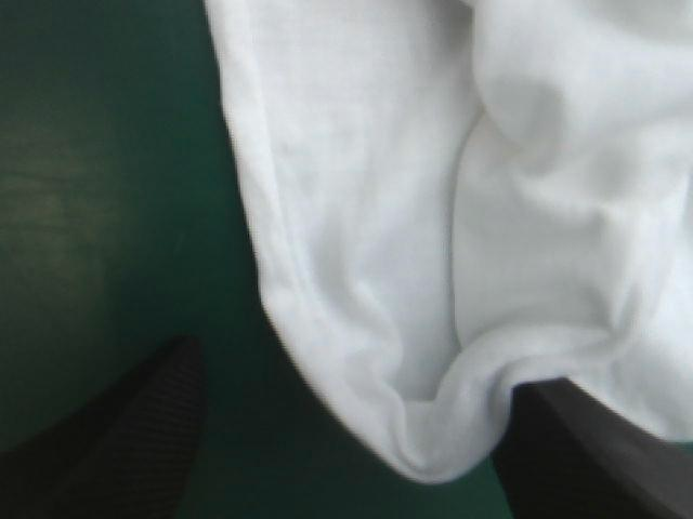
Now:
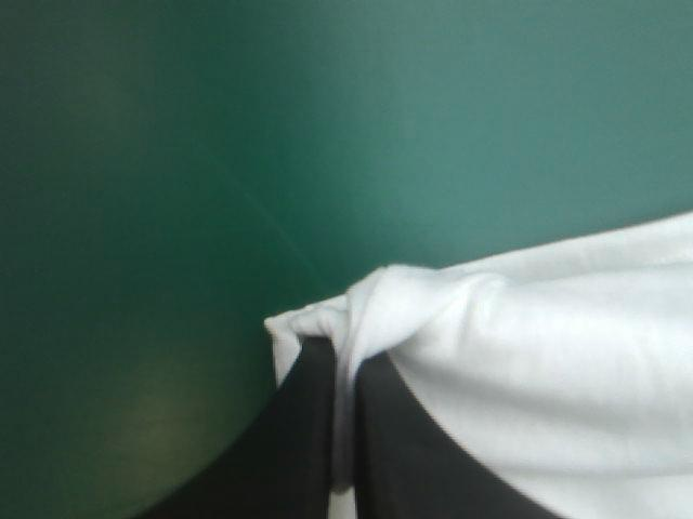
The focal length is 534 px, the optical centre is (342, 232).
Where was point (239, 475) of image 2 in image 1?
on the gripper
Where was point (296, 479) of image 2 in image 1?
on the gripper
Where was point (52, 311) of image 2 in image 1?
out of view
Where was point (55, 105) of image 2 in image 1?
out of view
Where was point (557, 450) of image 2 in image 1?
out of view
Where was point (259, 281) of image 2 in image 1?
out of view
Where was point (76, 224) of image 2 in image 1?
out of view
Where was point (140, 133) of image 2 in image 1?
out of view
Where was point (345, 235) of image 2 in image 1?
out of view
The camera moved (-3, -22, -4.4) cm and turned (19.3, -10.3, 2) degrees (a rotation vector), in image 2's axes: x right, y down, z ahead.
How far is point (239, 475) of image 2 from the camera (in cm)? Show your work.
Same point in image 1: it moves with the camera, so can't triangulate
Depth ≈ 6.7 cm
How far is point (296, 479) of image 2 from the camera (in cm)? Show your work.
Same point in image 1: it moves with the camera, so can't triangulate
Depth ≈ 6.6 cm
